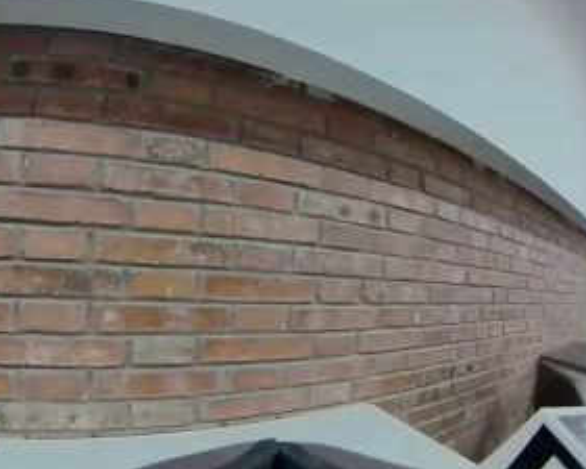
how far between the brick wall at pixel (x=132, y=278) and the point at (x=272, y=153) -> roughly 34.4 cm
Tell me if the brick wall at pixel (x=132, y=278) is nearer to the camera than 100 cm. -> Yes
I'm wondering how far the point at (x=397, y=292) is from the point at (x=15, y=190). -> Looks like 80.7 cm.
Figure out whether the point at (x=397, y=292) or the point at (x=272, y=153) is nearer the camera. -> That would be the point at (x=272, y=153).
Which one's nearer, the point at (x=15, y=190) or the point at (x=407, y=201)? -> It looks like the point at (x=15, y=190) is nearer.
Estimate depth: the point at (x=220, y=384). -> 53.2 cm, roughly.
How far is the point at (x=65, y=301) from where the picture was taken? -> It's roughly 42.2 cm from the lens.
